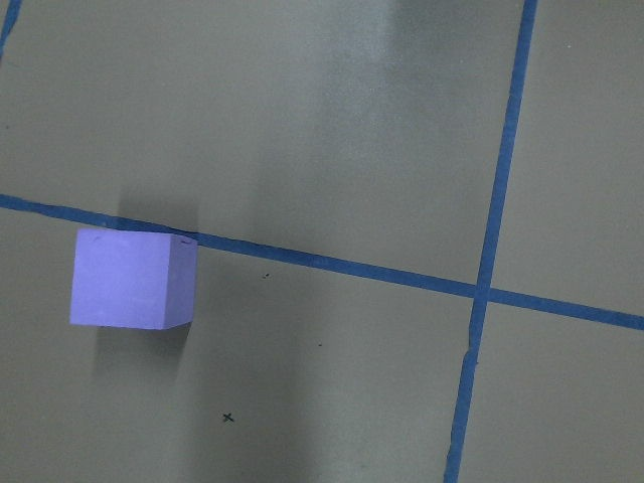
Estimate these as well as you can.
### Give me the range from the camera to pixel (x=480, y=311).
About 34.3cm.

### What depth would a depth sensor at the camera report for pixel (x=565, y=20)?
About 35.8cm.

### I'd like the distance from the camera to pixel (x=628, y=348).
About 34.0cm.

